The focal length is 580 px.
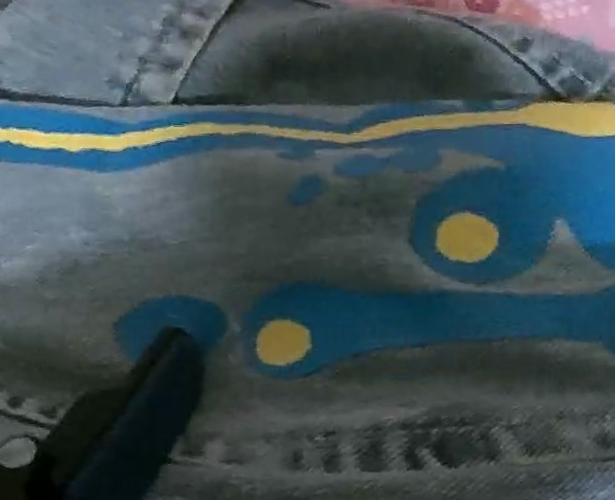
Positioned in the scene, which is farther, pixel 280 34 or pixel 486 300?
pixel 280 34

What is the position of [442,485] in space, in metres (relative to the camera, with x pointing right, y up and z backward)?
(0.021, -0.040, -0.090)

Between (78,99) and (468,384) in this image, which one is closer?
(468,384)

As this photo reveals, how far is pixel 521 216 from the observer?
0.106 meters

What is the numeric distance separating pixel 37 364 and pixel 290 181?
0.067 m

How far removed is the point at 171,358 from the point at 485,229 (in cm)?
6.3

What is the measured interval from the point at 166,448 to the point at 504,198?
7.8 centimetres

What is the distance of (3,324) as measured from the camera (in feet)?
0.375

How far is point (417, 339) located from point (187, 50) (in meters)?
0.092

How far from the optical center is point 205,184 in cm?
12.0

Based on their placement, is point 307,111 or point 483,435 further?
point 307,111

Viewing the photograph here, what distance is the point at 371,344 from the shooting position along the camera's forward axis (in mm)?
105

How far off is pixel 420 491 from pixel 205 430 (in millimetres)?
40

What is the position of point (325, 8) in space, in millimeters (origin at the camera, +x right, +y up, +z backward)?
(3, 65, -149)

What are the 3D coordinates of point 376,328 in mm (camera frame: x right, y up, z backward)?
(12, -14, -105)

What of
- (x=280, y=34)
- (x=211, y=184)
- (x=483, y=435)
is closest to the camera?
(x=483, y=435)

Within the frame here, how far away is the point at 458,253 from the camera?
0.106 m

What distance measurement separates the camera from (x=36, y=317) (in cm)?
11.4

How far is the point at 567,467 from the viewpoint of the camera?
88 millimetres

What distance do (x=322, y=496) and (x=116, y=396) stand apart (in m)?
0.037

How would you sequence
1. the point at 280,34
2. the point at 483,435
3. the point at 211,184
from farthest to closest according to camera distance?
the point at 280,34
the point at 211,184
the point at 483,435

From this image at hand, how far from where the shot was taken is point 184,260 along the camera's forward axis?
0.116 metres

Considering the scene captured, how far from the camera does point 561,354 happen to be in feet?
0.319
